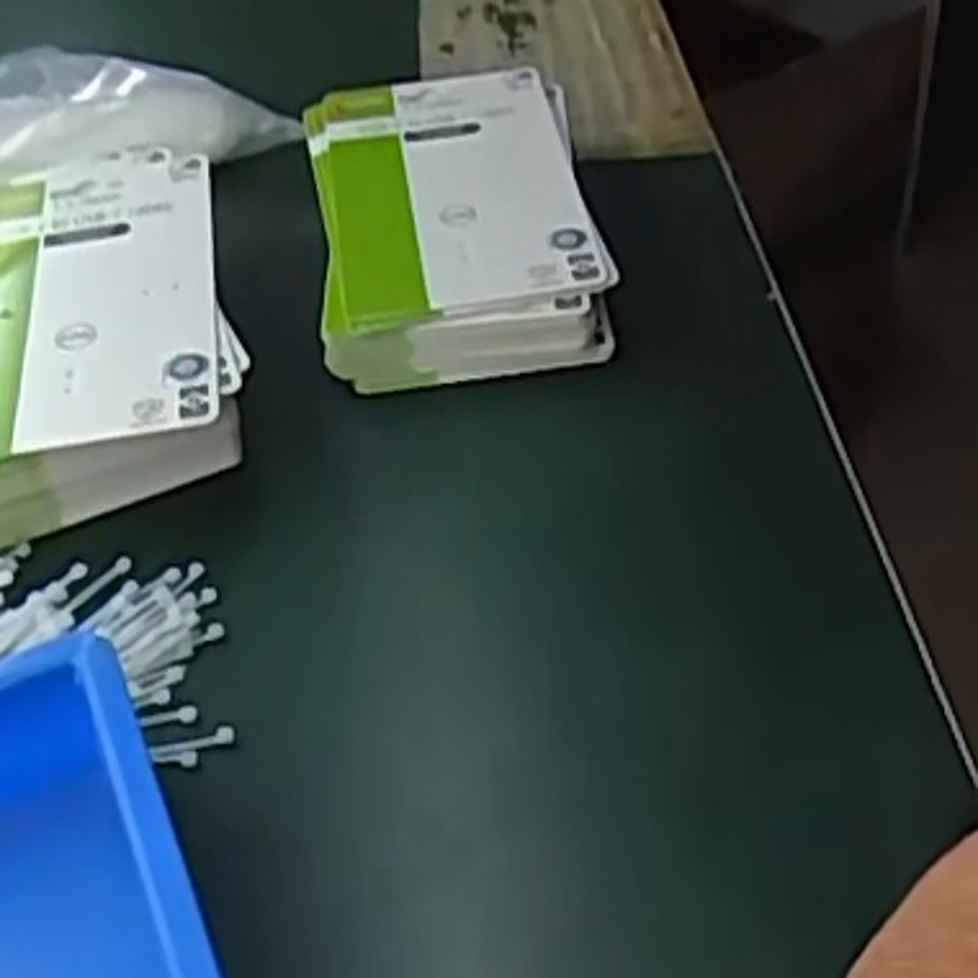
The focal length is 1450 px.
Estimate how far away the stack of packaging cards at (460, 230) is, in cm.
60.1
